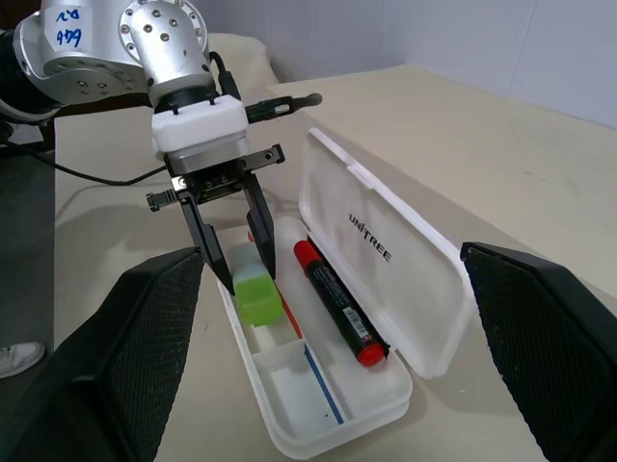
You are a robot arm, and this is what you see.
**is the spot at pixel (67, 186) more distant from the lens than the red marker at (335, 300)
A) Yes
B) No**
A

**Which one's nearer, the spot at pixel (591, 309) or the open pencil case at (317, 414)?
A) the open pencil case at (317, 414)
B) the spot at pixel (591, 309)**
B

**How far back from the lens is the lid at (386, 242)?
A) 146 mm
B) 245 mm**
B

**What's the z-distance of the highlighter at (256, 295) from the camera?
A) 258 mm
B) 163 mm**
A

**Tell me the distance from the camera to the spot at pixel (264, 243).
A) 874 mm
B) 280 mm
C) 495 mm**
B

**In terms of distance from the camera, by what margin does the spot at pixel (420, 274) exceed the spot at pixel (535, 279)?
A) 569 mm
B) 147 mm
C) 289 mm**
B

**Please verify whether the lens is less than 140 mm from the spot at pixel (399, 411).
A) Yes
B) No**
B

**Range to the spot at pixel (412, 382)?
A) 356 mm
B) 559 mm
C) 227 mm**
C

